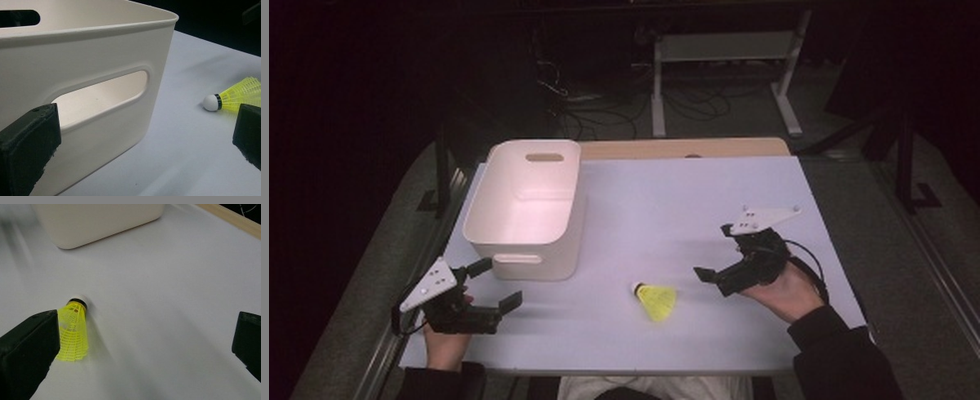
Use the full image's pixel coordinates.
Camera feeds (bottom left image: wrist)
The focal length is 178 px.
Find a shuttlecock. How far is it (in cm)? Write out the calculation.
Pixel: (73, 330)
Edge pixels: (71, 361), (73, 296)
Span in the image = √((73 - 71)² + (361 - 296)²) = 65 px
Physical span ≈ 7.8 cm
Depth = focal length × physical span / span in the image = 178 × 7.8 / 65 = 21.4 cm
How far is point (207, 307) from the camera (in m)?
0.25
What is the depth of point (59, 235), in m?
0.29
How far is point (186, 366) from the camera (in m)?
0.20
